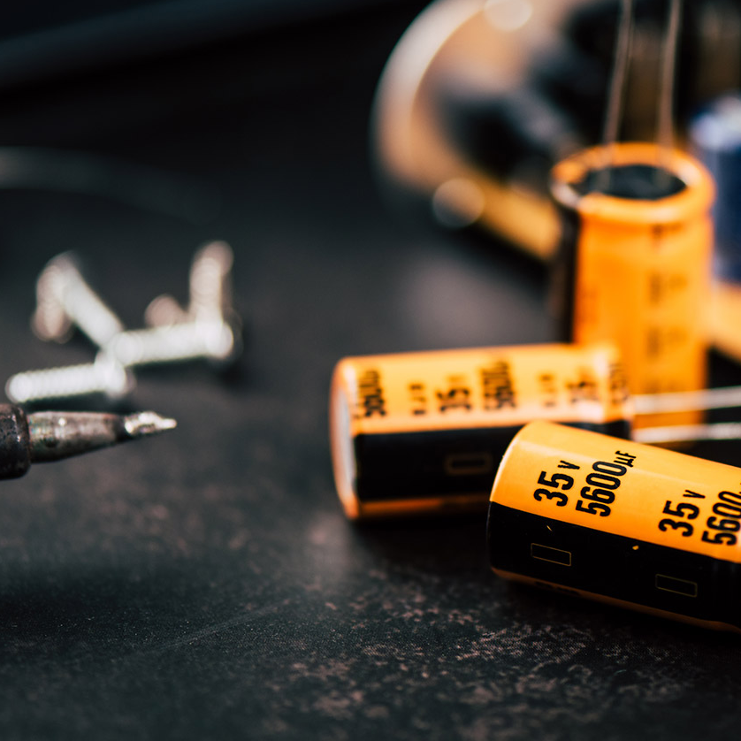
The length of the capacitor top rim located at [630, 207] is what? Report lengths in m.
In real life, the capacitor top rim located at [630, 207] is about 0.019 m long.

